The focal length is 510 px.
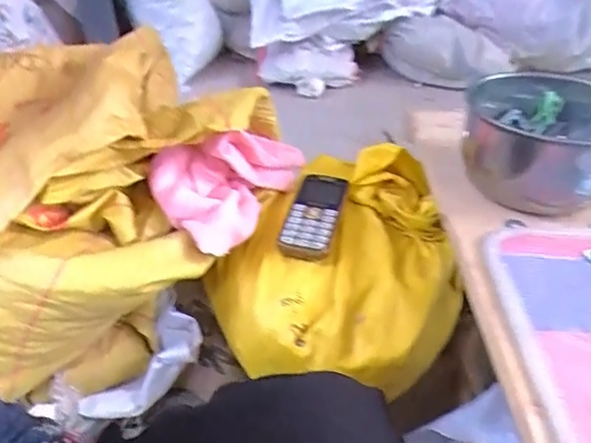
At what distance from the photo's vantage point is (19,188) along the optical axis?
1.497ft

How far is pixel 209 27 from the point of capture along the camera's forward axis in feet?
6.01

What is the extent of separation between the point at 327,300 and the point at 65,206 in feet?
0.94

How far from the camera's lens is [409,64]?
180.5 centimetres

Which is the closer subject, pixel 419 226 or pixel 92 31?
pixel 419 226

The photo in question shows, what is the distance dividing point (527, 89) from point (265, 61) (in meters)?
1.20

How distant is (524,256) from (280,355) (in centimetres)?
24.4

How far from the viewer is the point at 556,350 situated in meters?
0.36

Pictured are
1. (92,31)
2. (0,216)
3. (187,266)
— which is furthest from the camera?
(92,31)

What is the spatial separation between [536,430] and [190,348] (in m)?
0.36

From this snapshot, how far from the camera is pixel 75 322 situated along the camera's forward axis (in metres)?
0.49

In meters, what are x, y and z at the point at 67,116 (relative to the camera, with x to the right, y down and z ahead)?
(-0.214, -0.099, 0.474)

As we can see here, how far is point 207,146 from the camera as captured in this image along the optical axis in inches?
21.81

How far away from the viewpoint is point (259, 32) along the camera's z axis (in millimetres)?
1618

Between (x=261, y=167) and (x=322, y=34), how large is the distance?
1.16 m

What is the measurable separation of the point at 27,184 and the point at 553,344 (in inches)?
17.73

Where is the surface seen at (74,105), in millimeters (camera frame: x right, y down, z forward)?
(-209, -109, 477)

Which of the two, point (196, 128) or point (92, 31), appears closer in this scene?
point (196, 128)

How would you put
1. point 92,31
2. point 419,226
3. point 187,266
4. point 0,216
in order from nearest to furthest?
point 0,216, point 187,266, point 419,226, point 92,31

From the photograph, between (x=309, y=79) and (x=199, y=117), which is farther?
(x=309, y=79)

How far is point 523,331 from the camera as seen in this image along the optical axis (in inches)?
14.56

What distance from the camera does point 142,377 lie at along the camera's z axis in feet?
1.86

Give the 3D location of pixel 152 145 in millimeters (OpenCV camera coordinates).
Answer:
(-142, -76, 503)
